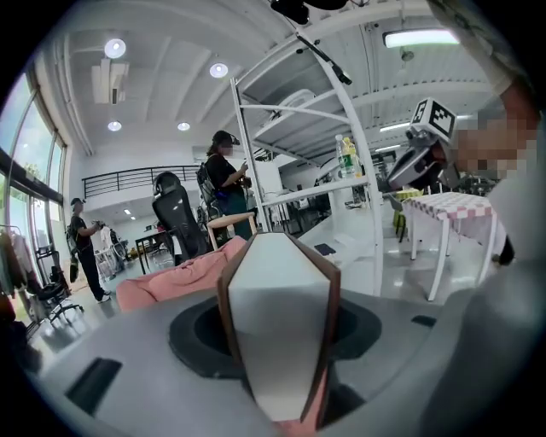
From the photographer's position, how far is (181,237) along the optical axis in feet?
3.007

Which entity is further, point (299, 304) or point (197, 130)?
point (197, 130)

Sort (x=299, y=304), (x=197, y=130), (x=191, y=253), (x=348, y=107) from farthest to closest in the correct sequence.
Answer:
(x=197, y=130) → (x=191, y=253) → (x=348, y=107) → (x=299, y=304)

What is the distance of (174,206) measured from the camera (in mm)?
844

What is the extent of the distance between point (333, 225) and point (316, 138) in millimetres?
816

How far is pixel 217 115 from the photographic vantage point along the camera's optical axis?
4423mm

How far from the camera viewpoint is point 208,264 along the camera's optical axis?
54.6cm

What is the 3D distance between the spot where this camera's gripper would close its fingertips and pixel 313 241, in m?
0.860

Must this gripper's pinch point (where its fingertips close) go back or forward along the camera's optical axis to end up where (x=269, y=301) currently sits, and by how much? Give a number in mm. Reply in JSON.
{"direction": "back", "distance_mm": 52}

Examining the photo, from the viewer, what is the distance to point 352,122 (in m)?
0.388

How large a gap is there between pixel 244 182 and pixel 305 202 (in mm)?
2084

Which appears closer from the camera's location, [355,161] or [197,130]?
[355,161]

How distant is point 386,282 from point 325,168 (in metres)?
1.324

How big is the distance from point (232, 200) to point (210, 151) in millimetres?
572

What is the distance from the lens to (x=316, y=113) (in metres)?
0.455

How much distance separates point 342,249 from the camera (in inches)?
26.17

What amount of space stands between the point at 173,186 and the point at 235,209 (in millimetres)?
580

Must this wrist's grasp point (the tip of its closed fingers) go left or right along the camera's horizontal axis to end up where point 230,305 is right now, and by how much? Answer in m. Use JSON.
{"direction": "left", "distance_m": 0.032}

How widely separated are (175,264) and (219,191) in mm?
756

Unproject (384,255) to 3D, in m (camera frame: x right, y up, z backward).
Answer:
(1.518, -0.504, -1.460)

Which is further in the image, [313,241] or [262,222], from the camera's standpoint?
[313,241]

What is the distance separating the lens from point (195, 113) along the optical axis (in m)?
4.035

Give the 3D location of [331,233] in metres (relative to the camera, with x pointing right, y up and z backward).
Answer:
(0.447, -0.111, -0.988)

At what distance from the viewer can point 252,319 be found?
5.8 cm

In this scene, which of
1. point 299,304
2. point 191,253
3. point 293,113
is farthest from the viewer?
point 191,253

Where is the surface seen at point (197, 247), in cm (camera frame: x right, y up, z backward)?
(-62.0, -22.3, -91.6)

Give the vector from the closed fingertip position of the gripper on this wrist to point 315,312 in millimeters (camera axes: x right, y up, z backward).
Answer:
(13, 3, 51)
